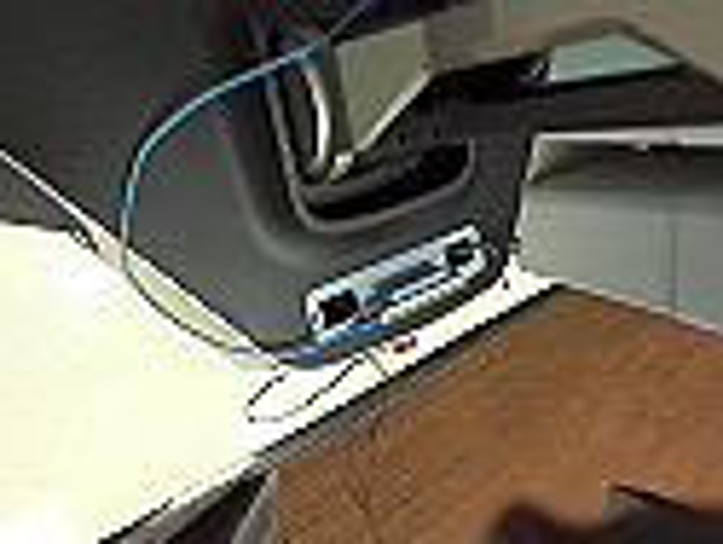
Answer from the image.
the surface at 95,112 vs the surface at 471,101, which is further away
The surface at 95,112

the surface at 26,89 vs the surface at 523,118, which is further away
The surface at 26,89

the surface at 384,477 vs the surface at 407,66, which is further away
The surface at 384,477

For this image, determine the depth of the surface at 685,193.
0.834 m

Can you measure the surface at 384,477 to the surface at 407,66?
0.917 m

How far is the surface at 95,112 from the surface at 685,193?
0.834 m

